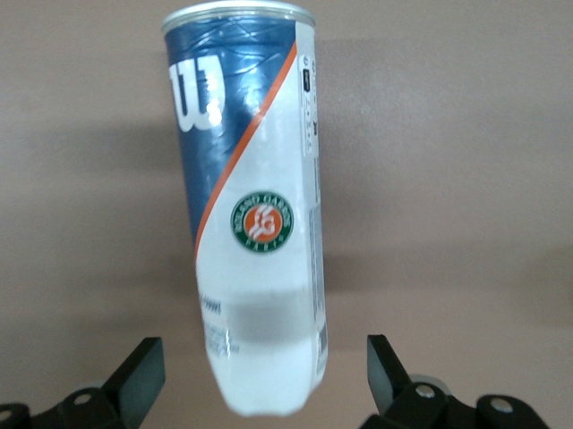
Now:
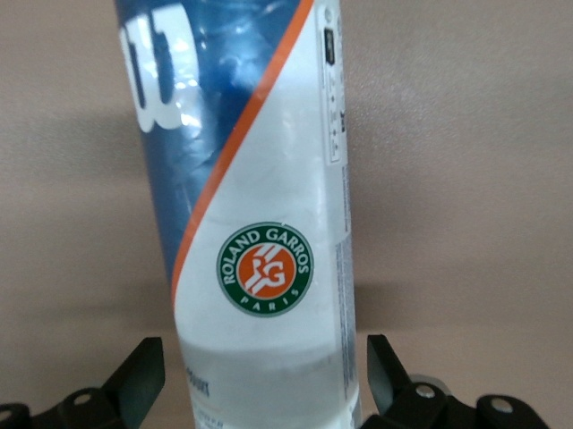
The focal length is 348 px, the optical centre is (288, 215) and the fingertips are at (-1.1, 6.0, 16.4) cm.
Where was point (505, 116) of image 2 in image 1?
[436, 128]
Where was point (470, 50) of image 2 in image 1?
[410, 79]
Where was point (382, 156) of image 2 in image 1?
[347, 154]
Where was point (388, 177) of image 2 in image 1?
[351, 169]
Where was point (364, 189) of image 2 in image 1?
[333, 178]
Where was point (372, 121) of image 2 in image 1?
[339, 128]
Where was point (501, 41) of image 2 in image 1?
[432, 74]
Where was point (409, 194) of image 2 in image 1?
[367, 183]
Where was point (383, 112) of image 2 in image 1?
[348, 121]
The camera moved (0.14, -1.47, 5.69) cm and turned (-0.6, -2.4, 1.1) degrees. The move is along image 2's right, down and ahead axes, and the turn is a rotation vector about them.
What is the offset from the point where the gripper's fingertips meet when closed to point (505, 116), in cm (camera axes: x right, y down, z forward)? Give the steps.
Same point in image 1: (436, 128)
Lens distortion: small
Without the rotation = (436, 128) rotated by (0.6, 2.4, -1.1) degrees = (452, 119)
Parallax in x = 452 - 505 = -53 px
Pixels from centre = 452 - 288 = 164 px
Depth = (focal length × move right - pixels from centre × move ahead) / parallax = (348 × 0.14 - 164 × 5.69) / (-53) = (48.72 - 933.16) / (-53) = -884.44 / (-53) = 16.7 cm
Right of the camera ≈ 10.6 cm
Down from the camera ≈ -4.8 cm
Offset = (right, down, depth) - fingertips = (10.6, -4.8, 16.7) - (-1.1, 6.0, 16.4) = (11.7, -10.8, 0.3) cm
Between the fingers? no
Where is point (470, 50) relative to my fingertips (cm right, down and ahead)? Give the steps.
Same point in image 1: (410, 79)
Lens distortion: small
Without the rotation = (410, 79) rotated by (0.6, 2.4, -1.1) degrees = (424, 70)
Parallax in x = 424 - 470 = -46 px
Pixels from centre = 424 - 288 = 136 px
Depth = (focal length × move right - pixels from centre × move ahead) / parallax = (348 × 0.14 - 136 × 5.69) / (-46) = (48.72 - 773.84) / (-46) = -725.12 / (-46) = 15.8 cm
Right of the camera ≈ 8.4 cm
Down from the camera ≈ -7.6 cm
Offset = (right, down, depth) - fingertips = (8.4, -7.6, 15.8) - (-1.1, 6.0, 16.4) = (9.5, -13.6, -0.6) cm
Between the fingers? no
